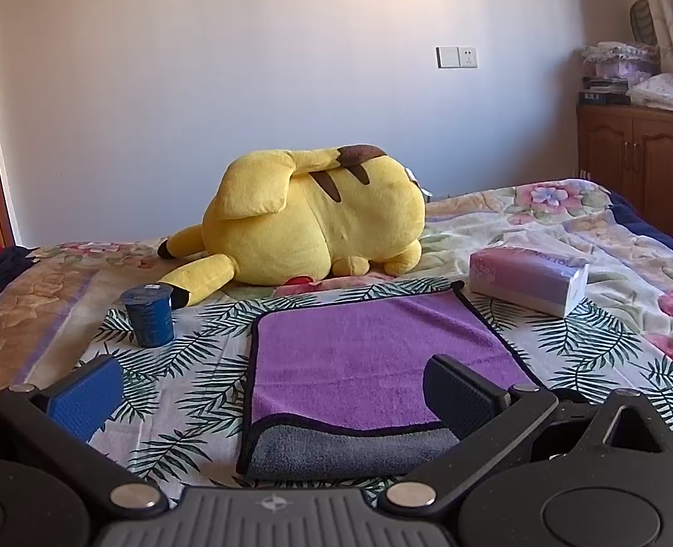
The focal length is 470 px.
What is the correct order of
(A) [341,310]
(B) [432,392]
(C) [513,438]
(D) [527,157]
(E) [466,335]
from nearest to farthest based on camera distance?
1. (C) [513,438]
2. (B) [432,392]
3. (E) [466,335]
4. (A) [341,310]
5. (D) [527,157]

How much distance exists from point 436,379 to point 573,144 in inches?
81.71

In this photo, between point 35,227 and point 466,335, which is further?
point 35,227

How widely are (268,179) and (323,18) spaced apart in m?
1.156

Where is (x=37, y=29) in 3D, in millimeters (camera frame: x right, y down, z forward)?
(-1148, -963, 1375)

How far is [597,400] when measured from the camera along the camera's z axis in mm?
385

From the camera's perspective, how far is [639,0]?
1517mm

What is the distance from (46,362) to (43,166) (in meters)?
1.438

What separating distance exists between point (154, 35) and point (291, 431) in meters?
1.638

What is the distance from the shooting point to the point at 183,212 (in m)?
1.740

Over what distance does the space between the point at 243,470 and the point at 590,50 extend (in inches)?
79.47

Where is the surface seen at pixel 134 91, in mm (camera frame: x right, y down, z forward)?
(-746, -684, 1541)

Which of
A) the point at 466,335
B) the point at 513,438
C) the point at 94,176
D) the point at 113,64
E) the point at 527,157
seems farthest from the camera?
the point at 527,157

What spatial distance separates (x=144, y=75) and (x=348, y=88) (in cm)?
77.5

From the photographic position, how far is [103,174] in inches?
64.37

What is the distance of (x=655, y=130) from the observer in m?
1.320

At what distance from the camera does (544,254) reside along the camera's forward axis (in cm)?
58.8

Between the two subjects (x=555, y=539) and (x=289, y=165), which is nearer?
(x=555, y=539)

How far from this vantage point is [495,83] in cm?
171.4

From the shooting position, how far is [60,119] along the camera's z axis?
5.002 feet

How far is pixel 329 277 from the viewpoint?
79.4cm

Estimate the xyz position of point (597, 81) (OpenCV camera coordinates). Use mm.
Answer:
(1129, -776, 1634)

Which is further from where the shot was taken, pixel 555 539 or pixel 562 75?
pixel 562 75
